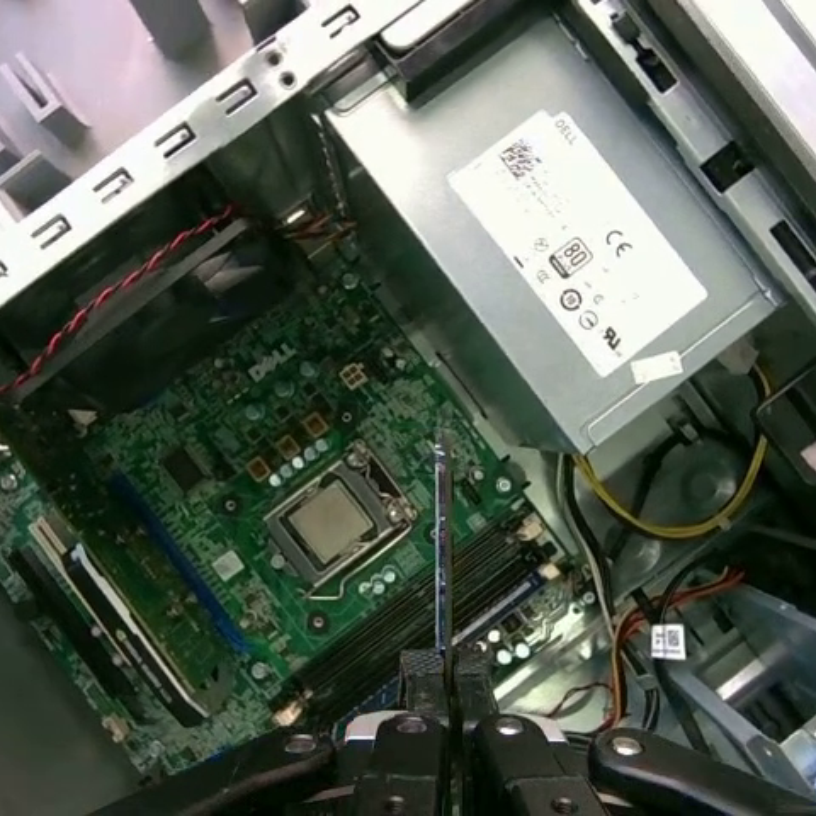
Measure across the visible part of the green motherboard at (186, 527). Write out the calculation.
Physical span: about 24.0 cm
Opposite edges: (43, 632), (421, 356)
Apparent span = sqrt((421 - 43)^2 + (632 - 356)^2) = 468 px
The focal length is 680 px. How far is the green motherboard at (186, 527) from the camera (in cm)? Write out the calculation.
Distance from the camera = focal length * physical span / apparent span = 680 * 24.0 / 468 = 34.9 cm
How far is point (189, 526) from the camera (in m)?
0.346
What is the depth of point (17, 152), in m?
0.350
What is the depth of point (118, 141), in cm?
36.0
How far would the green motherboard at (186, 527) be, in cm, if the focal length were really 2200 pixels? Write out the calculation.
Distance from the camera = focal length * physical span / apparent span = 2200 * 24.0 / 468 = 112.8 cm
